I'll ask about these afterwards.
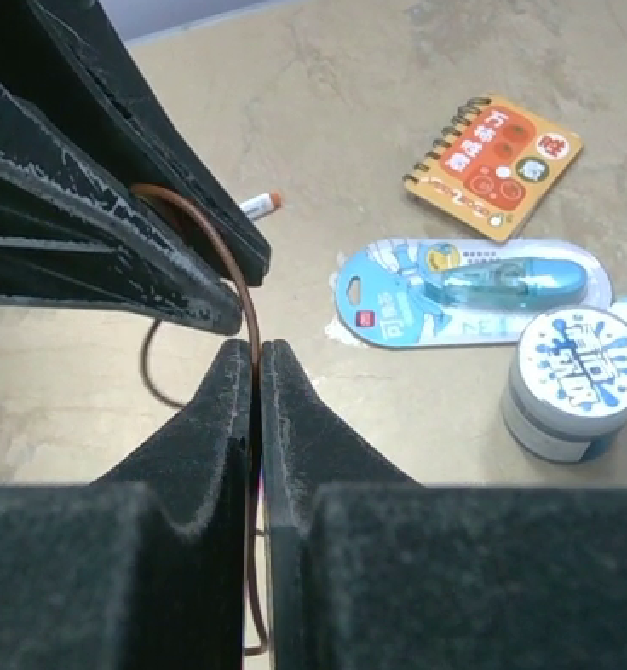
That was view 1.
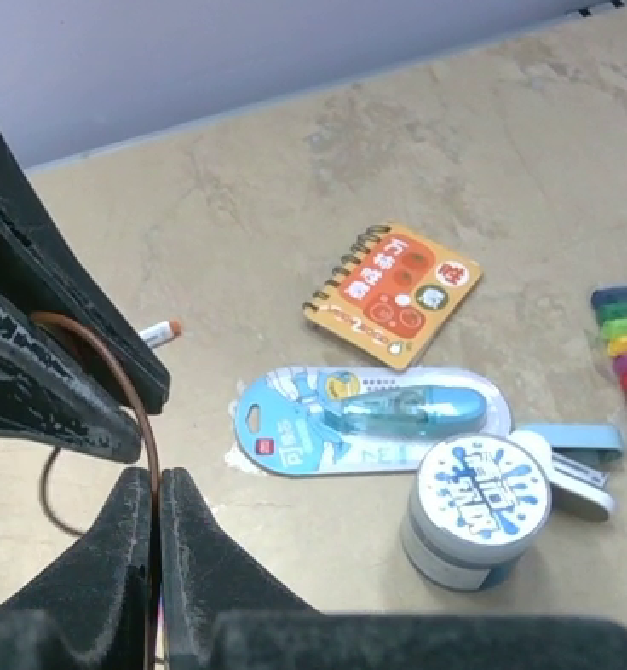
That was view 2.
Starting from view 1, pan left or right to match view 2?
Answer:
right
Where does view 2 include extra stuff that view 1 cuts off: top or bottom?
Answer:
top
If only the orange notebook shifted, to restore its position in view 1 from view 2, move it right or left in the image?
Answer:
right
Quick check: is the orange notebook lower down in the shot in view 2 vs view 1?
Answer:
yes
